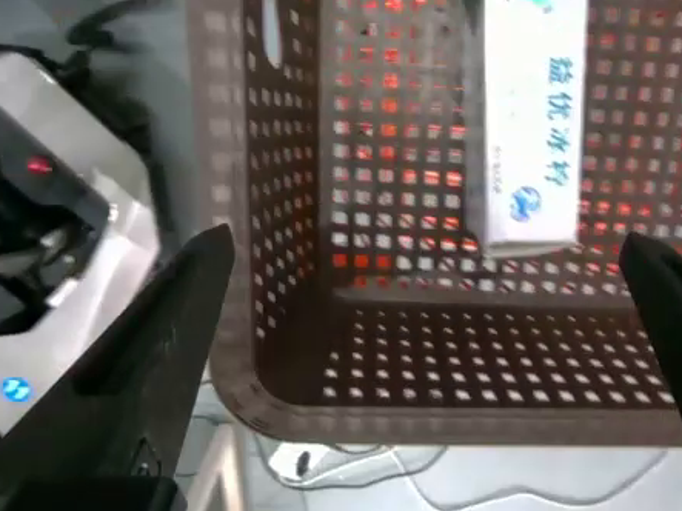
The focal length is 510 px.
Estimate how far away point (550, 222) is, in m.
0.202
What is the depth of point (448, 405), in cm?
20.4
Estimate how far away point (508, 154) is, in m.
0.193
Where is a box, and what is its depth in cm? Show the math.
Location: (533, 122)
Endpoints: (484, 120), (582, 120)
Span in the image = 582 − 484 = 98 px
True span ≈ 3.7 cm
Depth = focal length × true span ÷ span in the image = 510 × 3.7 ÷ 98 = 19.3 cm
